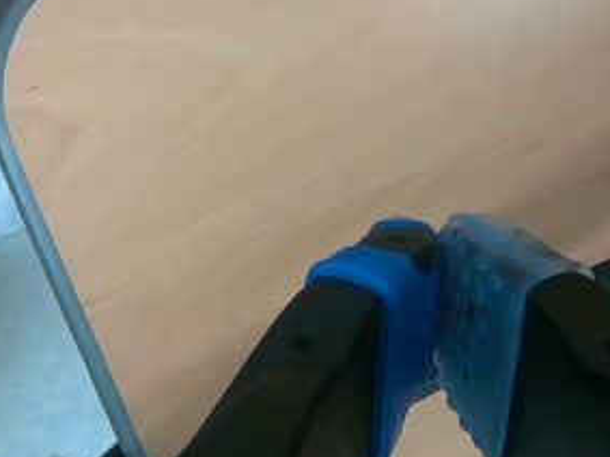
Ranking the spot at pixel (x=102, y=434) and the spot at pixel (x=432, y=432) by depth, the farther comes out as the spot at pixel (x=102, y=434).
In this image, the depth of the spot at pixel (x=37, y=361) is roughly 39.4 inches.
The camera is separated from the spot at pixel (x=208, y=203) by 11.5 inches.
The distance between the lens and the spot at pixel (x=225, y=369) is 11.7 inches.
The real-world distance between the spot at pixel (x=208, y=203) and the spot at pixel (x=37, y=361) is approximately 30.6 inches.
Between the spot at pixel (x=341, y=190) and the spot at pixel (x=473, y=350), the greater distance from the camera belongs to the spot at pixel (x=341, y=190).
